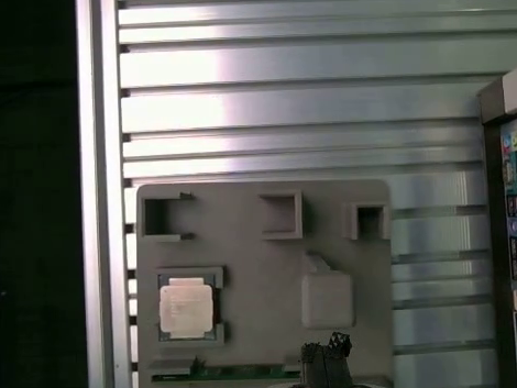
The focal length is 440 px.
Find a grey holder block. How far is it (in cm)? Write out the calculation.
Position in the image: (366, 219)
Edge pixels: (343, 221), (390, 220)
Size in the image = √((390 − 343)² + (221 − 220)²) = 47 px
Actual size ≈ 3.6 cm
Depth = focal length × actual size / size in the image = 440 × 3.6 / 47 = 33.7 cm
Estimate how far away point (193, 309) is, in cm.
35.6
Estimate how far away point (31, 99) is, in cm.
121.1
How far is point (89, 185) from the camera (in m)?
0.38
